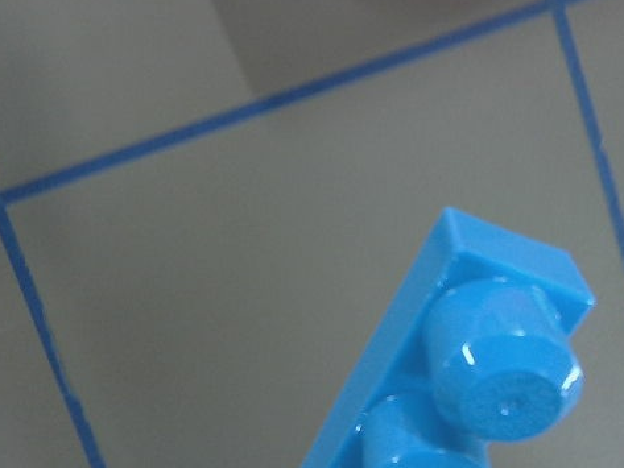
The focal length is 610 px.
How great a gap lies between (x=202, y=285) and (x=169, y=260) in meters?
0.028

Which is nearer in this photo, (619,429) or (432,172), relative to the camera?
(432,172)

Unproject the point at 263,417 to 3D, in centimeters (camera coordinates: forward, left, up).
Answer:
(44.0, 3.4, -12.9)

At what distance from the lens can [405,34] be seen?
1.358 ft

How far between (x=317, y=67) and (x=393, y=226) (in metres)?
0.121

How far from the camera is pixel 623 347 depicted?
0.450 metres

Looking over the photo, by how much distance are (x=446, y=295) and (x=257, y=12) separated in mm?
320

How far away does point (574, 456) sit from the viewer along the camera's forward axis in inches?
18.04

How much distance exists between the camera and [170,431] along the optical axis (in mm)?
438

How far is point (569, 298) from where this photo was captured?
0.454ft

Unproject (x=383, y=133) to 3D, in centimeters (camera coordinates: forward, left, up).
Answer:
(42.1, -4.9, 6.9)

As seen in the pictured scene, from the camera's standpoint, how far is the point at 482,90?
421mm

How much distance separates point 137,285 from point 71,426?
109 millimetres

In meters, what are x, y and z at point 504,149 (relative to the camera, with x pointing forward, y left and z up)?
(0.427, -0.136, 0.059)

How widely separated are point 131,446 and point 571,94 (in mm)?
396

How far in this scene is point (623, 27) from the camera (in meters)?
0.421

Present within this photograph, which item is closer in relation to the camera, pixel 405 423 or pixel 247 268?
pixel 405 423

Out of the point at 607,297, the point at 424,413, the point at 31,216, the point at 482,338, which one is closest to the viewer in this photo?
the point at 482,338

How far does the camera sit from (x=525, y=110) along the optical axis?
0.425 m

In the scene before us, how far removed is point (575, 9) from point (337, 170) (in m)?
0.201

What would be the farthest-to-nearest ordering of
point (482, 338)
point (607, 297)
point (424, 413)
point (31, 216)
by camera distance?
point (607, 297), point (31, 216), point (424, 413), point (482, 338)

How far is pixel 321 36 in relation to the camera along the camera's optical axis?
1.349ft

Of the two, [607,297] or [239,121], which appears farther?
[607,297]
